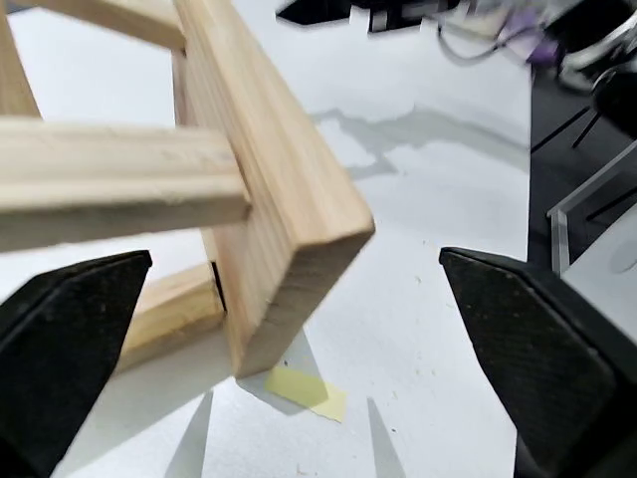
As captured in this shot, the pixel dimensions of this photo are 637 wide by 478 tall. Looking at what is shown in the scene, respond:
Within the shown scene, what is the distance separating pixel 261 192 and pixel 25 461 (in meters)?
0.071

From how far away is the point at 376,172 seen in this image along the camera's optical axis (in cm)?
31.8

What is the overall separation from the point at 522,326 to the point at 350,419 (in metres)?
0.140

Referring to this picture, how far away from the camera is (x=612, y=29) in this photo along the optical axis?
0.236 metres

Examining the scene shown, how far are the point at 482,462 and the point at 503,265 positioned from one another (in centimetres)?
16.1

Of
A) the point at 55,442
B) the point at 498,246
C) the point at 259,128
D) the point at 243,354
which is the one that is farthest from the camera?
the point at 498,246

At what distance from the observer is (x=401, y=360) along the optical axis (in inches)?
7.87

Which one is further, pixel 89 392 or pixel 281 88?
pixel 281 88

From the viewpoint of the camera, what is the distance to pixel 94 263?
0.082 meters

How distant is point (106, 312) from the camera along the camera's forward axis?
76 millimetres

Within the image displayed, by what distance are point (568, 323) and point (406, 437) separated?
0.499ft

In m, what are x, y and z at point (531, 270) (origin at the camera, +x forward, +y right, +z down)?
(0.066, 0.048, 0.004)

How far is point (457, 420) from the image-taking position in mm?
183

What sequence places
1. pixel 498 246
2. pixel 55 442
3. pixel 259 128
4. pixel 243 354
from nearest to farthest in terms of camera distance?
pixel 55 442 < pixel 259 128 < pixel 243 354 < pixel 498 246

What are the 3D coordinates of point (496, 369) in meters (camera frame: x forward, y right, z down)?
(0.073, 0.044, 0.028)

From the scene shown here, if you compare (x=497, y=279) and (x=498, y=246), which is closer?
(x=497, y=279)

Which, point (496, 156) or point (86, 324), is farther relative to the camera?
point (496, 156)

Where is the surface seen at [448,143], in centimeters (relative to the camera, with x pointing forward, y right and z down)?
(37.3, 16.4, -13.4)

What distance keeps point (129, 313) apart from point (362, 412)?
146mm

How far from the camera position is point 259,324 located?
10.4cm

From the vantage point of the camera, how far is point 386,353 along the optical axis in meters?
0.202

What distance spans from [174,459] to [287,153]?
0.163m

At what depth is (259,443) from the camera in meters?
0.161
